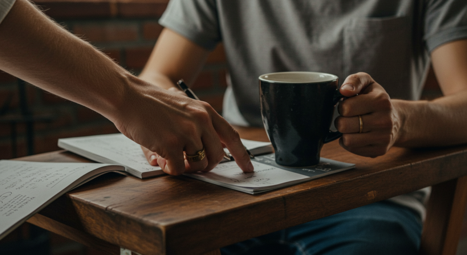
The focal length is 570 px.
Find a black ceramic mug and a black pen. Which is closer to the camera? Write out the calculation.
Black ceramic mug: at (298, 114), depth ≈ 62.7 cm
Black pen: at (194, 96), depth ≈ 73.5 cm
Depths: 62.7 < 73.5
Closer to the camera: black ceramic mug
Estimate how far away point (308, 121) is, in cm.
63.2
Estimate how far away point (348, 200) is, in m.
0.60
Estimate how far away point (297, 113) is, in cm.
62.7
